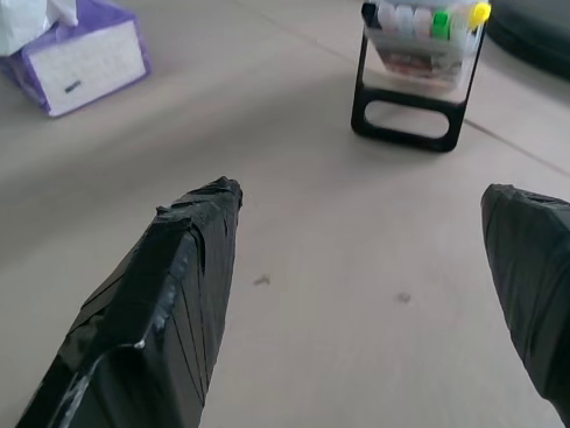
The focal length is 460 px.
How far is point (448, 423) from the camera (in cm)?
17.9
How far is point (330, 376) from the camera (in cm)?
19.4
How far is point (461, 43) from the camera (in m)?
0.269
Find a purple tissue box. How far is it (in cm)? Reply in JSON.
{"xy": [69, 68], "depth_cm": 33.0}
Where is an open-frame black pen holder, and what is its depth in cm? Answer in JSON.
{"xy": [365, 96], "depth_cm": 31.2}
